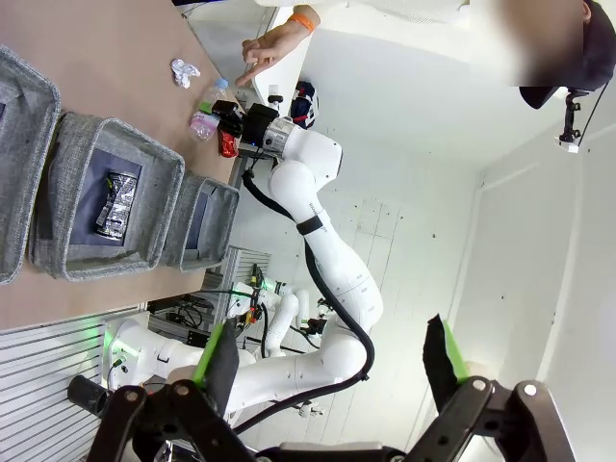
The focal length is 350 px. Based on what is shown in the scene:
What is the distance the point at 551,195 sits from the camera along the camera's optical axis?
2.10 m

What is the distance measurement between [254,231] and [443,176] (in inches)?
87.04

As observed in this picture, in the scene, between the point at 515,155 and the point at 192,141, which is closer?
the point at 192,141

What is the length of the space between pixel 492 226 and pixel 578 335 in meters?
1.76

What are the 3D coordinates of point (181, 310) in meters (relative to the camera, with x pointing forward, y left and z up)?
(2.399, 0.944, -0.544)

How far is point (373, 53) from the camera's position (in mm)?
2083

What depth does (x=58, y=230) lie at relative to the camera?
0.36 meters

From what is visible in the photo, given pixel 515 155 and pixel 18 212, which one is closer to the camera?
pixel 18 212

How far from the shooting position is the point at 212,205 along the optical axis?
98.5 centimetres

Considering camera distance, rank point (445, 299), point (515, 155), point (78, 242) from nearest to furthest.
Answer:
point (78, 242) < point (515, 155) < point (445, 299)

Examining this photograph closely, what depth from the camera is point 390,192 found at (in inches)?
148.34

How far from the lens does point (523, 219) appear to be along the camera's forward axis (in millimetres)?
2494

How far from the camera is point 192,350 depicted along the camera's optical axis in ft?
2.86

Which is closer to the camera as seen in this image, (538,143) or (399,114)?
(538,143)

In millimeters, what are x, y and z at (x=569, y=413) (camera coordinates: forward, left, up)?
(1369, -1433, -985)

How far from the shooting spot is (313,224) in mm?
693

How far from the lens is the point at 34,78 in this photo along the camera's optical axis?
249 mm

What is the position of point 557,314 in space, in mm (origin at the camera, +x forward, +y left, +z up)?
(1764, -1541, -490)

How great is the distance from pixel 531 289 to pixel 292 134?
225.6 cm

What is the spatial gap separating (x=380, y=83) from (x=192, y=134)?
208.6 centimetres

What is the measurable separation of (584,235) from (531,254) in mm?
624

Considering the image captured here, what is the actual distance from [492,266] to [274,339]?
7.041 ft

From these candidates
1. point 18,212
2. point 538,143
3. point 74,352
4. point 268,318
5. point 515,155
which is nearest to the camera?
point 18,212
